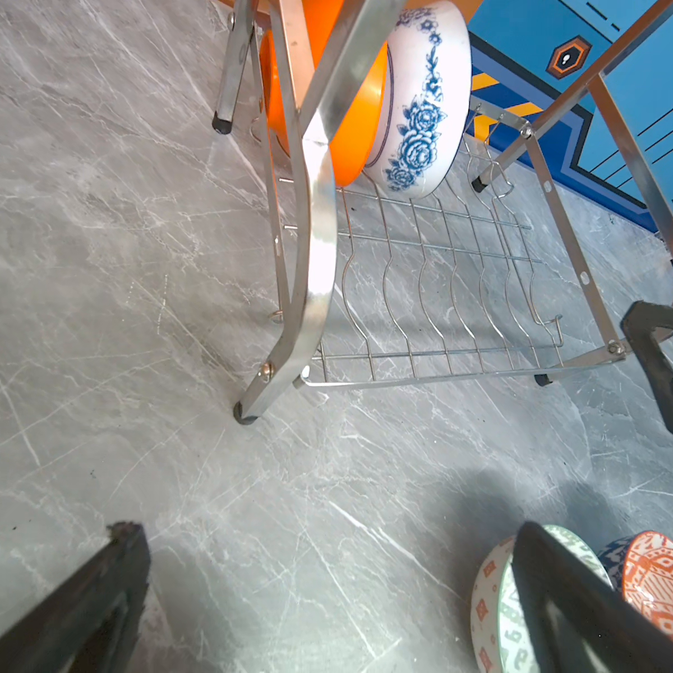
Q1. Which way, left or right, should the orange-patterned bowl at x=353, y=141 be dragged across the image to reach the dish rack at x=465, y=326?
A1. right

Q2. Where is the orange-patterned bowl at x=353, y=141 vertically in the frame compared to the dish rack at x=465, y=326, up or down?
A2. up

Q3. The orange-patterned bowl at x=353, y=141 is staying where it is; to get the dish rack at x=465, y=326 there, must it go farther from the camera or closer to it?
A3. closer

